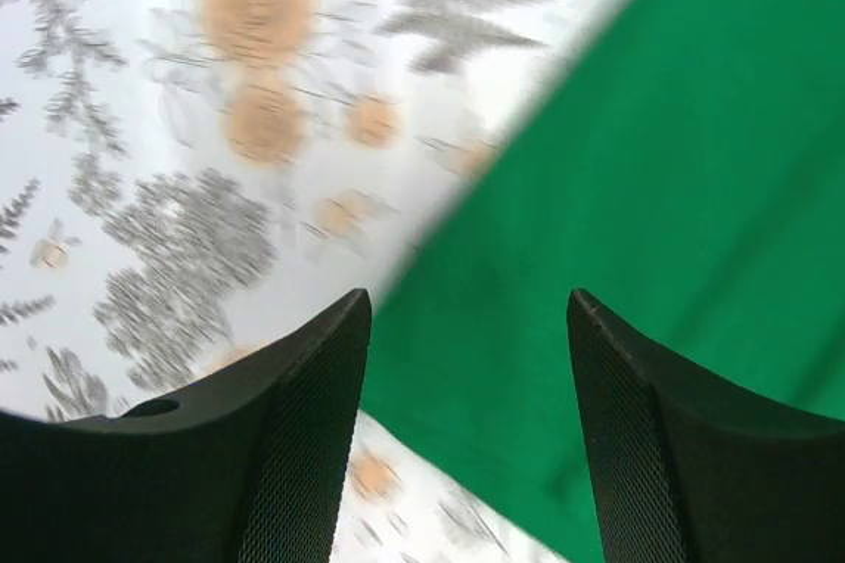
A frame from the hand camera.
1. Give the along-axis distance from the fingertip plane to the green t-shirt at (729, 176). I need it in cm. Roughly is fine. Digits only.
8
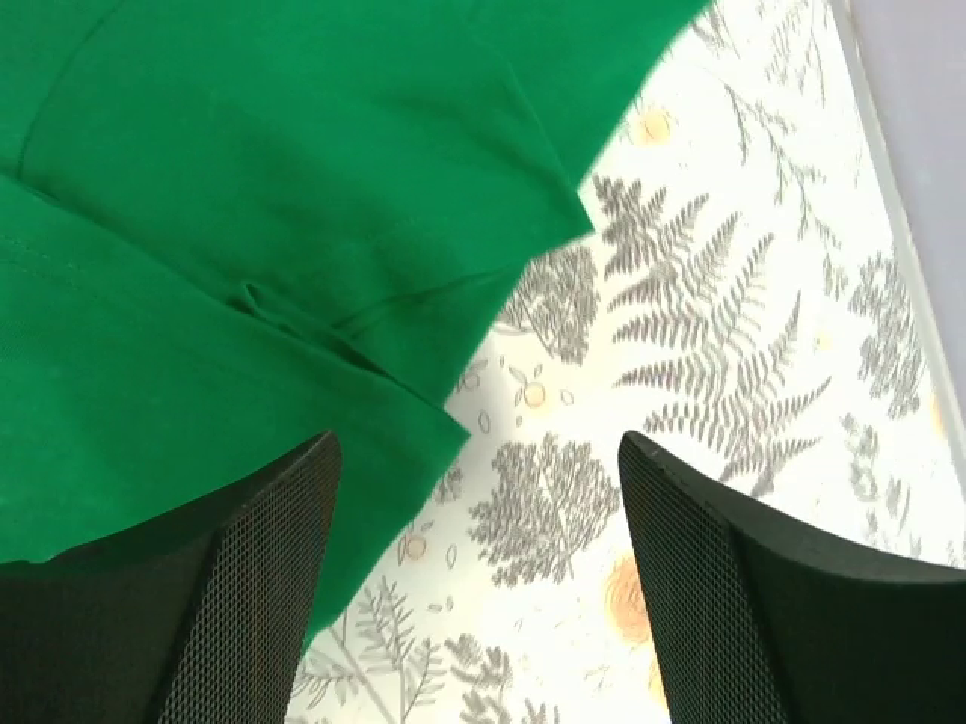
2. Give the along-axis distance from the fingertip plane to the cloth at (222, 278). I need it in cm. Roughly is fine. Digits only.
6
